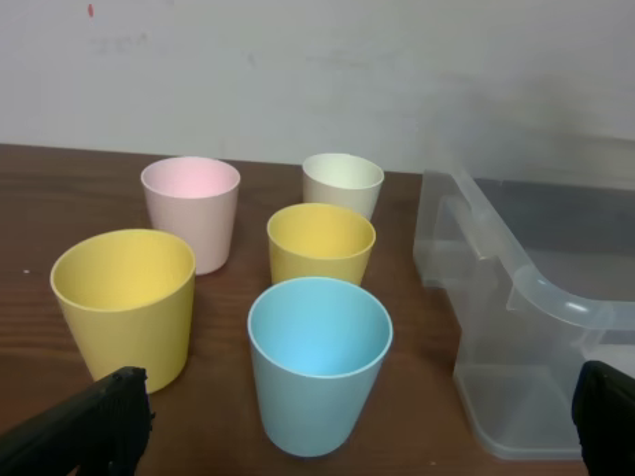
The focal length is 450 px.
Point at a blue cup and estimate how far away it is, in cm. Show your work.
Position in the image: (320, 324)
Endpoints: (271, 439), (341, 280)
Span in the image = √((341 − 271)² + (439 − 280)²) = 174 px
Actual span ≈ 9.9 cm
Depth = focal length × actual span ÷ span in the image = 450 × 9.9 ÷ 174 = 25.6 cm
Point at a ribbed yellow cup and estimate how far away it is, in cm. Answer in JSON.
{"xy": [122, 276], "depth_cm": 29.1}
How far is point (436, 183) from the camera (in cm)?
35.3
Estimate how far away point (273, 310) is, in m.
0.25
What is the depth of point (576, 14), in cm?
54.6
